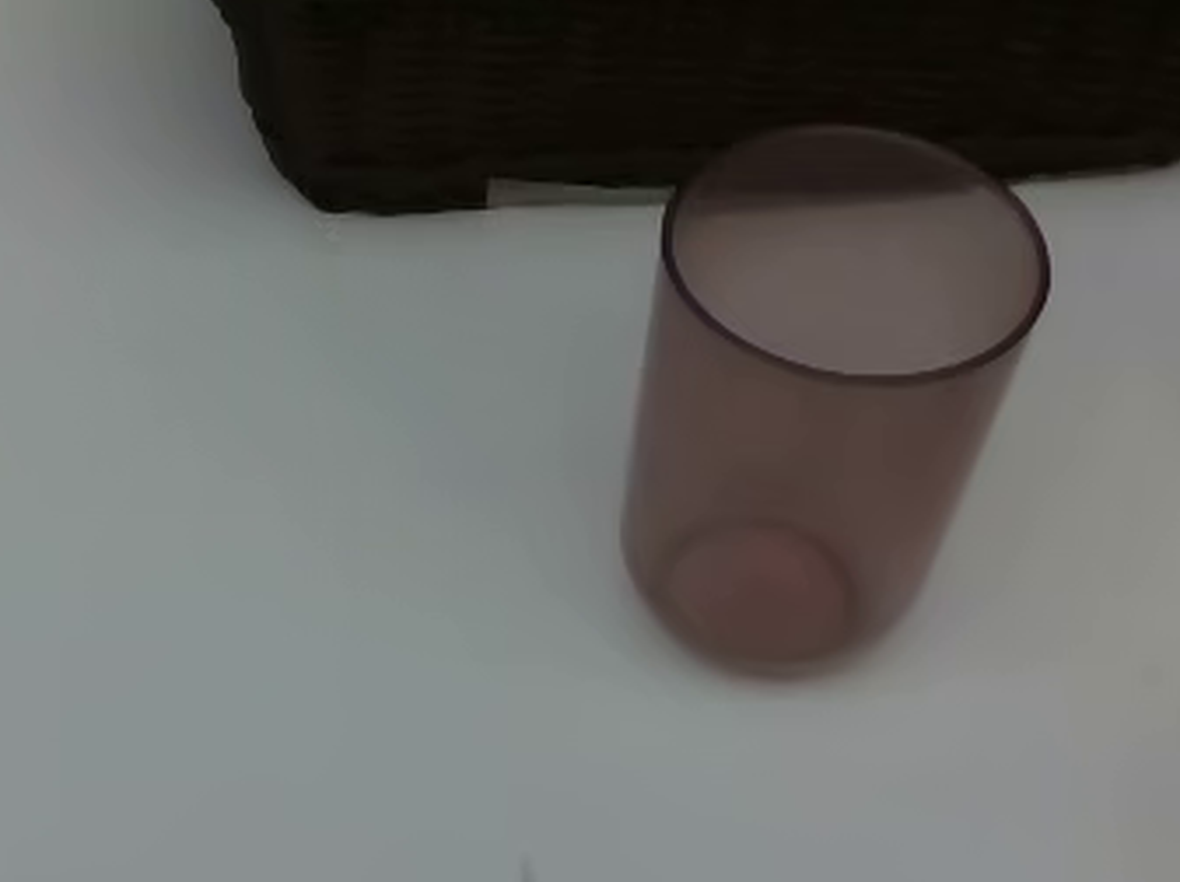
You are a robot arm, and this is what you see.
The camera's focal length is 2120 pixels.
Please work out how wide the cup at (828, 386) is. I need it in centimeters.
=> About 6.6 cm.
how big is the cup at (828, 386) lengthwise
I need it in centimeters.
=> About 11.0 cm.
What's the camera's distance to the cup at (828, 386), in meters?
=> About 0.372 m.
